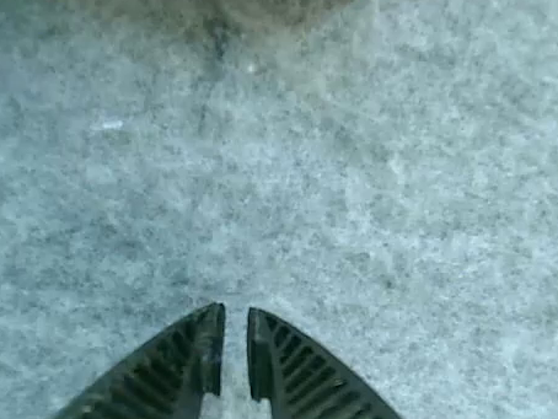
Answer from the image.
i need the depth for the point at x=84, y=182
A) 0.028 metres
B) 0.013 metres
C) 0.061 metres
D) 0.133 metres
D
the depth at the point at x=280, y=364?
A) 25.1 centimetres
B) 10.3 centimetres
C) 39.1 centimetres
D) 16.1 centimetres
B
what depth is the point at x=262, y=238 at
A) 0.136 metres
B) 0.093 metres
A
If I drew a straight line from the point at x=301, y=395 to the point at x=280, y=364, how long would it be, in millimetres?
10 millimetres.
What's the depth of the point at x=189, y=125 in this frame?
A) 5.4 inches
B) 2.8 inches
A
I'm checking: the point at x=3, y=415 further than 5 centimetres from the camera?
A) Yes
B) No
A
